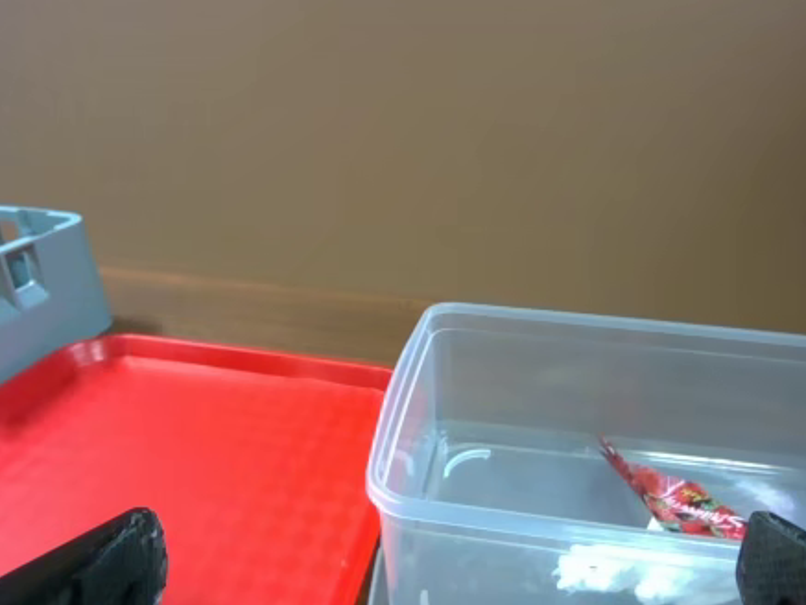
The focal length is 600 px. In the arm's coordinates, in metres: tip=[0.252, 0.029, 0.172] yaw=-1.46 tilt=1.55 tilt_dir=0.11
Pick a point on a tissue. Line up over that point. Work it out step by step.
Tissue: pixel (624, 574)
Spot straight below the gripper: below the image
Gap right in the image ≈ 0.093 m
Gap up in the image ≈ 0.141 m
Image right, in the arm's axes = (cos(yaw), sin(yaw)) = (cos(-1.46), sin(-1.46)) = (0.111, -0.994)
Image up, in the arm's axes = (-sin(yaw), cos(yaw)) = (0.994, 0.111)
Move = gap right * image right + gap up * image up = 0.093 * (0.111, -0.994) + 0.141 * (0.994, 0.111) = (0.150, -0.077) m
Goal = tip + move = (0.252, 0.029) + (0.150, -0.077) = (0.402, -0.048) m
Length of the move = sqrt(0.150^2 + (-0.077)^2) = 0.169 m
Lined up to begin with (within 0.02 m)? 0.169 >= 0.02, so no
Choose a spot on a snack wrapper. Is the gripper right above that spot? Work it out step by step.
Snack wrapper: pixel (670, 500)
Spot straight below the gripper: below the image
Gap right in the image ≈ 0.126 m
Gap up in the image ≈ 0.182 m
Image right, in the arm's axes = (cos(yaw), sin(yaw)) = (cos(-1.46), sin(-1.46)) = (0.111, -0.994)
Image up, in the arm's axes = (-sin(yaw), cos(yaw)) = (0.994, 0.111)
Move = gap right * image right + gap up * image up = 0.126 * (0.111, -0.994) + 0.182 * (0.994, 0.111) = (0.195, -0.105) m
Goal = tip + move = (0.252, 0.029) + (0.195, -0.105) = (0.447, -0.076) m
Length of the move = sqrt(0.195^2 + (-0.105)^2) = 0.221 m
Lined up (within 0.02 m)? 0.221 >= 0.02, so no
